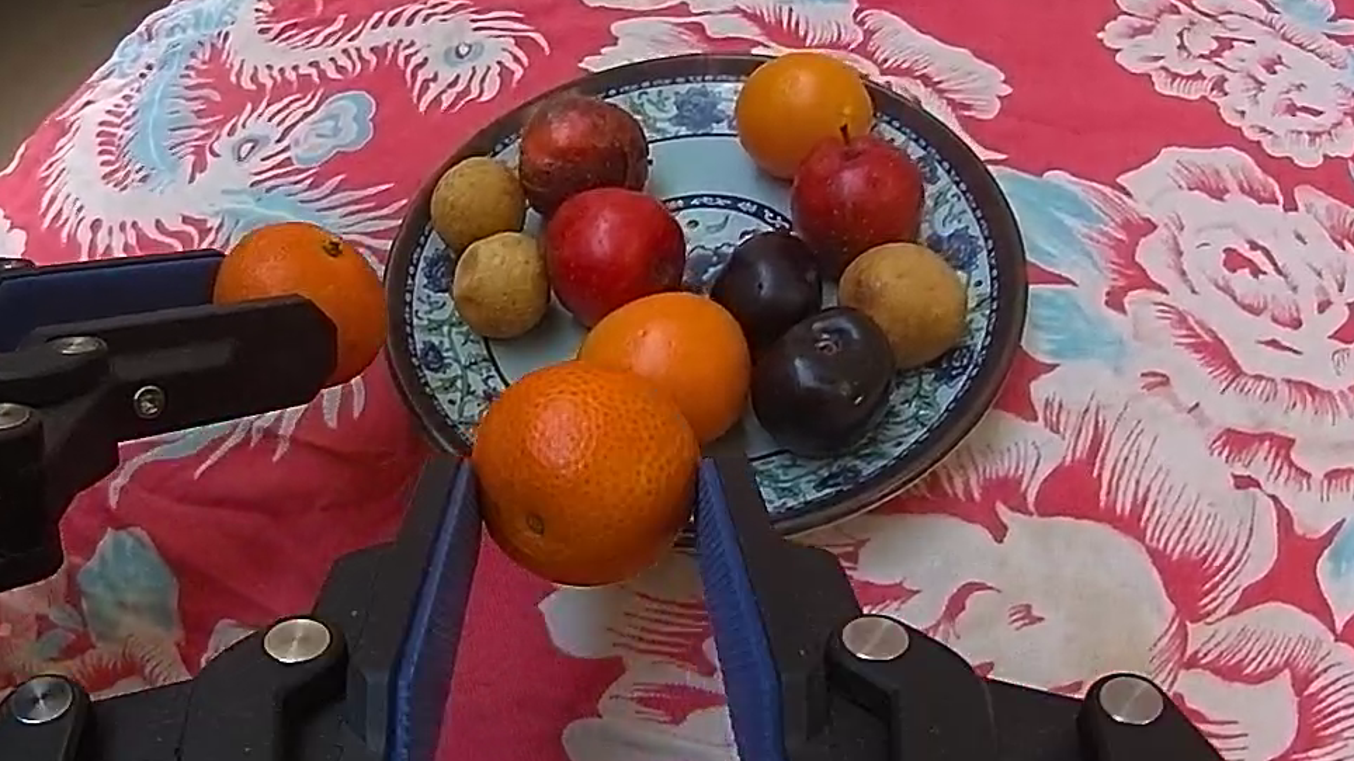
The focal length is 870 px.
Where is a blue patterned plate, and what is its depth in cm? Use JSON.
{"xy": [718, 194], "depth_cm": 22.3}
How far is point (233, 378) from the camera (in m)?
0.124
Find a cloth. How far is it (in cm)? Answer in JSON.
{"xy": [1273, 466], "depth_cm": 14.3}
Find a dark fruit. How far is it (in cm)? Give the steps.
Position in the image: (827, 378)
Edges: (766, 431), (881, 334)
Apparent span = sqrt((881 - 766)^2 + (431 - 334)^2) = 150 px
Actual span: about 2.8 cm
Distance = focal length * actual span / apparent span = 870 * 2.8 / 150 = 16.2 cm
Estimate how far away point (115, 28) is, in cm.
172.2
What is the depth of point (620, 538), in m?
0.113
